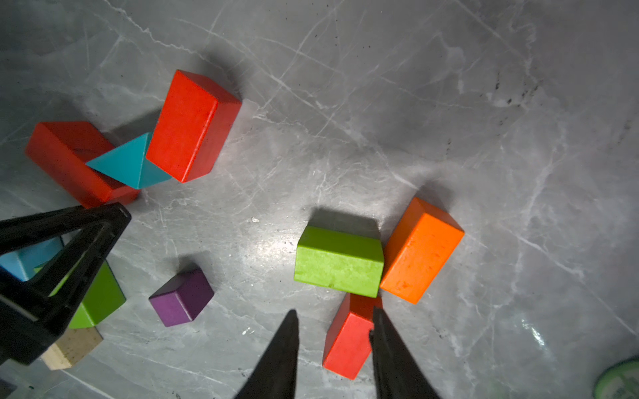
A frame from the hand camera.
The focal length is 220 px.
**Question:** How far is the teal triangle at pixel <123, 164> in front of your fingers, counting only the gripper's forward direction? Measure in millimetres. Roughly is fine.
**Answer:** 80

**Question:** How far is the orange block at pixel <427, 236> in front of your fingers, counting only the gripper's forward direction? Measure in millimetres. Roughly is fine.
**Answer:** 55

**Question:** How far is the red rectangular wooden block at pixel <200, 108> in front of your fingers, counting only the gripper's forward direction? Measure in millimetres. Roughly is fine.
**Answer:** 80

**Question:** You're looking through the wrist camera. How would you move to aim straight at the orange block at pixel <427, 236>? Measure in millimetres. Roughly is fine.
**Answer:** right 64 / up 3

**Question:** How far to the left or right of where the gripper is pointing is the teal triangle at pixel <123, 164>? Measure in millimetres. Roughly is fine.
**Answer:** left 138

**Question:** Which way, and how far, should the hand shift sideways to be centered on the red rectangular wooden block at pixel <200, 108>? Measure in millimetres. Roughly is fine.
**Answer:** left 77

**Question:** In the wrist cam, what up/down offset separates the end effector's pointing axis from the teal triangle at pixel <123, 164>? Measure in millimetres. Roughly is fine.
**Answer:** up 38

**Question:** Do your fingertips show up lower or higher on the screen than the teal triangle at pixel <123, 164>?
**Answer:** lower

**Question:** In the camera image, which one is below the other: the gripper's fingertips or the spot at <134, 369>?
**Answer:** the spot at <134, 369>

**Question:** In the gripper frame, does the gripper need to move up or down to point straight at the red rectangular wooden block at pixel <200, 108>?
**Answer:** up

